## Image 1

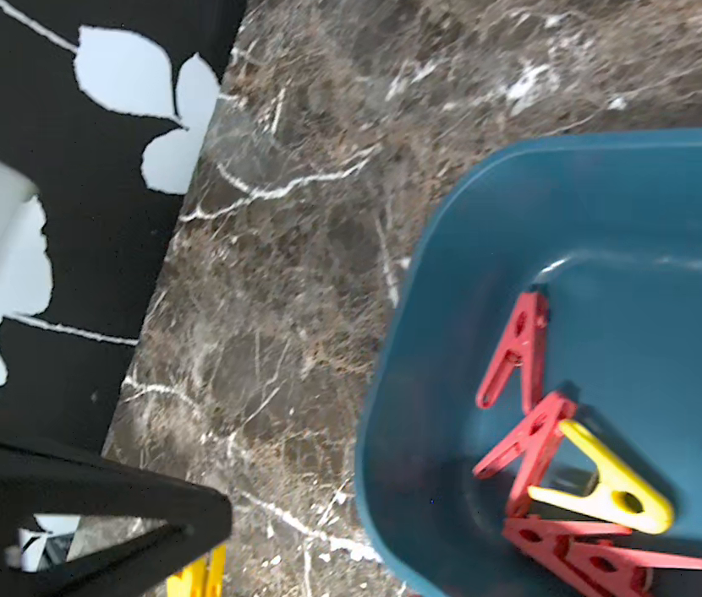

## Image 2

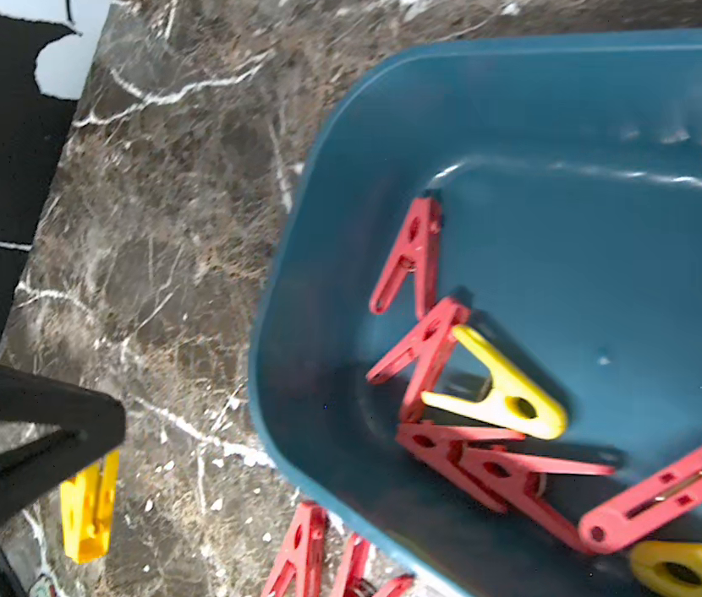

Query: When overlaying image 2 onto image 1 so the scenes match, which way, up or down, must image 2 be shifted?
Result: Down
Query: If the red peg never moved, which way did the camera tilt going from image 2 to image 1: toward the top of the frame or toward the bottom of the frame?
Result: Toward the top of the frame
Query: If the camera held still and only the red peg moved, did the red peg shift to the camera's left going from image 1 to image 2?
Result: Yes
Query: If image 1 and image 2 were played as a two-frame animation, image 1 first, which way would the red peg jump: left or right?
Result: Left
